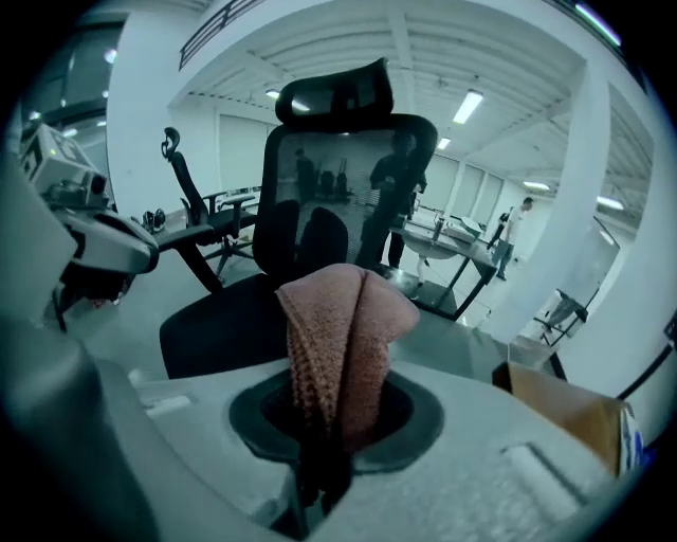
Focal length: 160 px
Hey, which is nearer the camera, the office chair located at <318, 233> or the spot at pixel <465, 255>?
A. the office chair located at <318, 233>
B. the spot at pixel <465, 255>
A. the office chair located at <318, 233>
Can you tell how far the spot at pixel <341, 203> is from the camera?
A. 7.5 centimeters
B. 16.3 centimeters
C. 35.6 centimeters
C. 35.6 centimeters
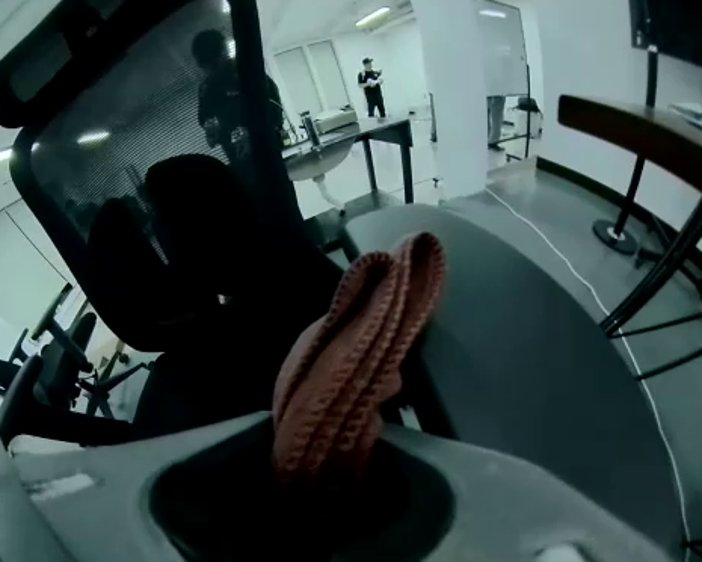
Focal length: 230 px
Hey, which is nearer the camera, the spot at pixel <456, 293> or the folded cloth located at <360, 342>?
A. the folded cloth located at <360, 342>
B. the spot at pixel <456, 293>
A. the folded cloth located at <360, 342>
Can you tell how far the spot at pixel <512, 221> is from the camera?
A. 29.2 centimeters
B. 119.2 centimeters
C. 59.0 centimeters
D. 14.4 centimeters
B. 119.2 centimeters
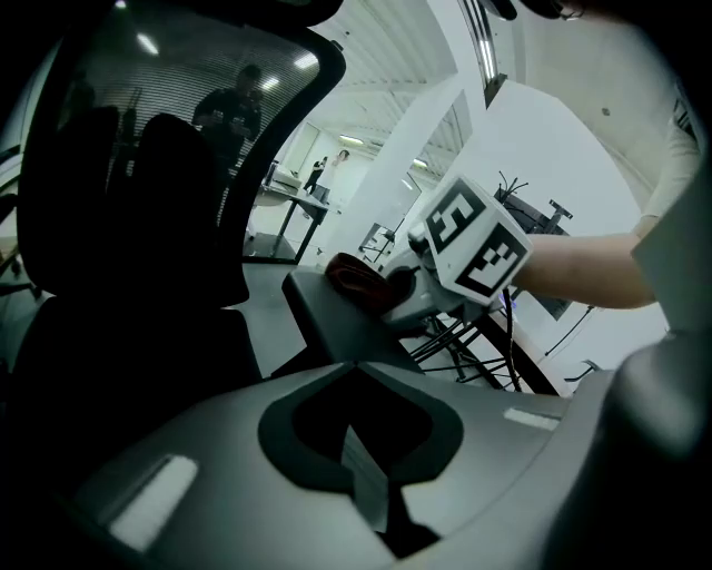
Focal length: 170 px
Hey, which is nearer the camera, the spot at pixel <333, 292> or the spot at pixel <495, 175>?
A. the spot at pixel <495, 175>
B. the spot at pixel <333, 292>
B. the spot at pixel <333, 292>
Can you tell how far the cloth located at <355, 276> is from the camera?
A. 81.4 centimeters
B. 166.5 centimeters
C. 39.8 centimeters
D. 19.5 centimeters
D. 19.5 centimeters
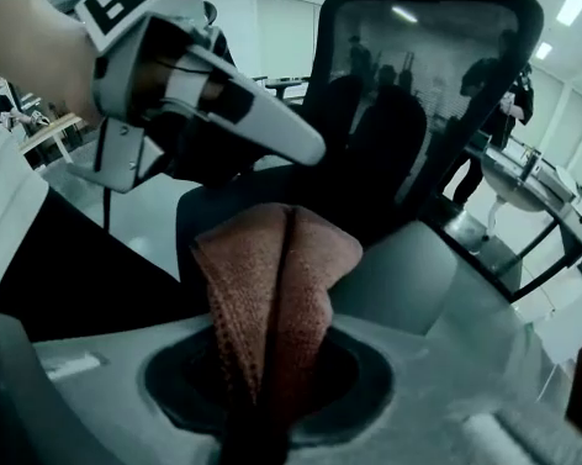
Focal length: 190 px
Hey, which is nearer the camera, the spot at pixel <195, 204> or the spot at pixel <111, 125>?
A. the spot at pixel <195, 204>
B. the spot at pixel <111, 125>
B. the spot at pixel <111, 125>
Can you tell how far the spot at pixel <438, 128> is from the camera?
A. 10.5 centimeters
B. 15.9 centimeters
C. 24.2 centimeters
C. 24.2 centimeters
